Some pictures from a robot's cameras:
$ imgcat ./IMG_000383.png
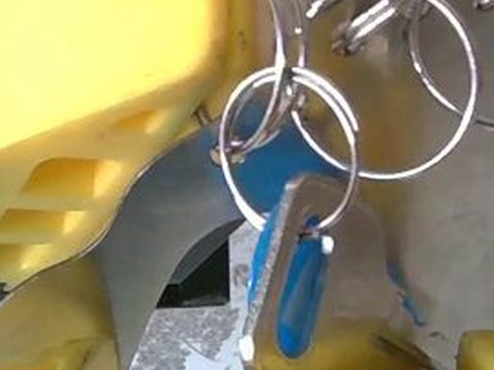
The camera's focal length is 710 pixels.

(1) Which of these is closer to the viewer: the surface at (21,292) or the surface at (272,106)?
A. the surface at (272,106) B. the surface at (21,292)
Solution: A. the surface at (272,106)
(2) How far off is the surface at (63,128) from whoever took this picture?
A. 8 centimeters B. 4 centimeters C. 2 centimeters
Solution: A. 8 centimeters
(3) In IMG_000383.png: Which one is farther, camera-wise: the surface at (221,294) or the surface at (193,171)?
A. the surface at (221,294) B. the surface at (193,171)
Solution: A. the surface at (221,294)
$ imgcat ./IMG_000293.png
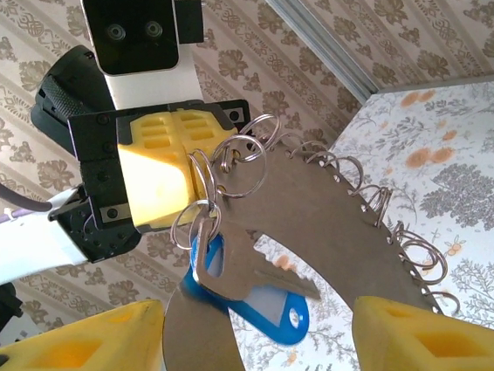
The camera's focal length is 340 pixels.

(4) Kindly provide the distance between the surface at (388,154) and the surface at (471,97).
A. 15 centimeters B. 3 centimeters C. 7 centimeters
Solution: A. 15 centimeters
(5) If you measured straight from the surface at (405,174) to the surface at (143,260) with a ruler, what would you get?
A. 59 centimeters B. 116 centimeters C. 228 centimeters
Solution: A. 59 centimeters
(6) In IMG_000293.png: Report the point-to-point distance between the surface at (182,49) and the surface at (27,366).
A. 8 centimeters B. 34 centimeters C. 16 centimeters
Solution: C. 16 centimeters
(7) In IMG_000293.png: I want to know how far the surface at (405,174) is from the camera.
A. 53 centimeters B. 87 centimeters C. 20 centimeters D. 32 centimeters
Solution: A. 53 centimeters
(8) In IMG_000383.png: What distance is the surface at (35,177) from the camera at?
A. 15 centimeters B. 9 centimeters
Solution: B. 9 centimeters
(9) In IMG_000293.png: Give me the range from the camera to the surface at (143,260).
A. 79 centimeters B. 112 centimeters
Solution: A. 79 centimeters
